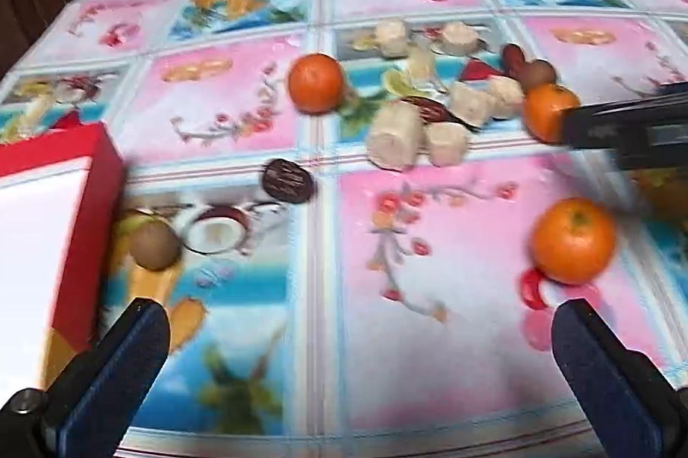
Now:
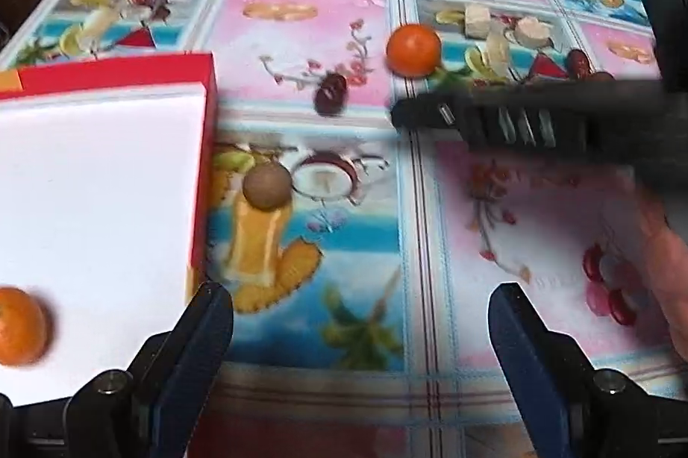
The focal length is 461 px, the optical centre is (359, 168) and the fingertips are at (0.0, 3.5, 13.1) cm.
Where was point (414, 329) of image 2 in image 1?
[298, 386]
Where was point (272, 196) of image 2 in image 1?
[154, 257]
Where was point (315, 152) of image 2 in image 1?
[211, 206]
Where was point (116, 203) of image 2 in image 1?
[25, 275]
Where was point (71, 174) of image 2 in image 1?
out of view
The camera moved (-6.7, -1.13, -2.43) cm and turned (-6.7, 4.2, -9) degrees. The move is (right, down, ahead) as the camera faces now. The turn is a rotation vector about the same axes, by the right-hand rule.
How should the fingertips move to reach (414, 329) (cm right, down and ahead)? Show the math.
Same point in image 1: (298, 386)
Lens distortion: significant, but it mostly cancels in the depth
With the camera's turn undone = (298, 386) rotated by (6.7, -4.2, 9) degrees = (238, 312)
Disparity in x = 238 - 414 = -176 px
Pixels from centre = 238 - 359 = -121 px
Depth = (focal length * move right - pixels from centre * move ahead) / disparity = (461 * (-6.7) - (-121) * (-2.43)) / (-176) = (-3088.7 - 294.03) / (-176) = -3382.73 / (-176) = 19.2 cm
Right of the camera: about 2.4 cm
Down from the camera: about 7.0 cm
Offset = (right, down, depth) - fingertips = (2.4, 7.0, 19.2) - (0.0, 3.5, 13.1) = (2.4, 3.5, 6.1) cm
Would the fingertips close on that exact spot? no
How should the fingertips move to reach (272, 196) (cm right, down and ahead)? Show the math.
Same point in image 1: (154, 257)
Lens distortion: too large to triangulate
Depth by eye: about 20.6 cm
Right of the camera = (x - centre x) * depth / focal length = (272 - 359) * 20.6 / 461 = -3.9 cm
Down from the camera = (y - centre y) * depth / focal length = (196 - 168) * 20.6 / 461 = 1.3 cm
Offset = (right, down, depth) - fingertips = (-3.9, 1.3, 20.6) - (0.0, 3.5, 13.1) = (-3.9, -2.2, 7.5) cm
Would the fingertips close on that exact spot? no
